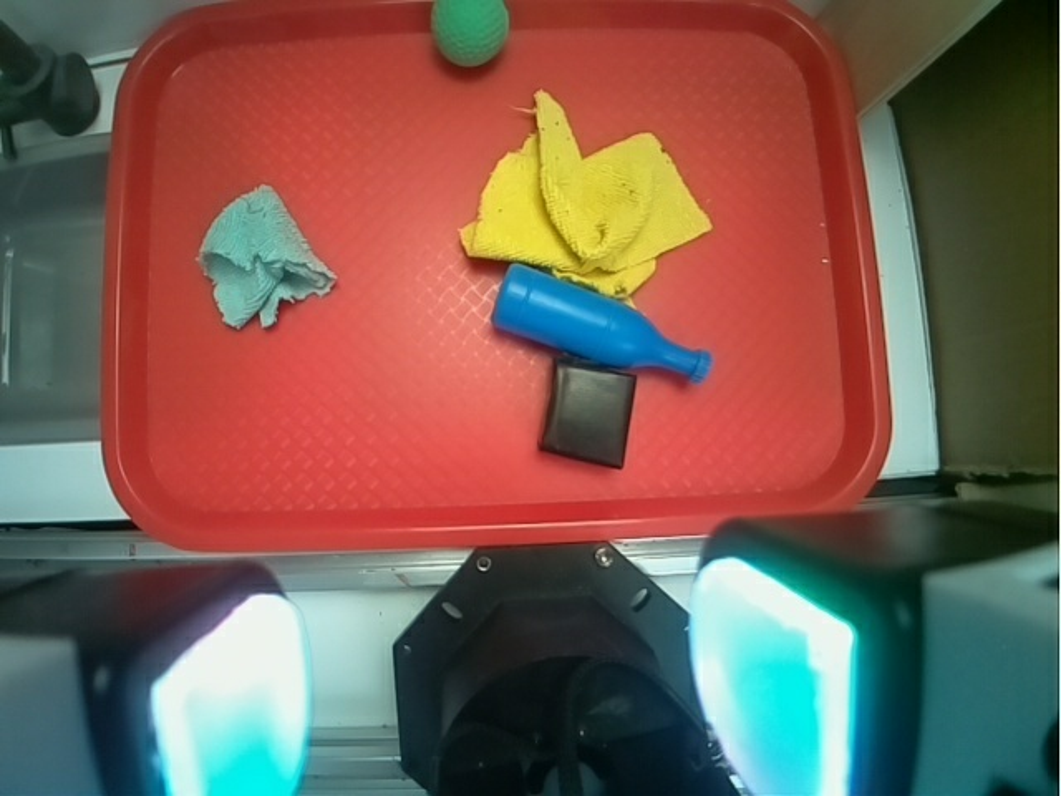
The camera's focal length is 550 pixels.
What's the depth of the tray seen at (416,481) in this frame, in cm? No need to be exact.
28 cm.

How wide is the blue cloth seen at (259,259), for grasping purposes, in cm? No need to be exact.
6 cm.

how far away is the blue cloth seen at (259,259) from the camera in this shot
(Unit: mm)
261 mm.

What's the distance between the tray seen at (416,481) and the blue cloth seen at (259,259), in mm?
133 mm.

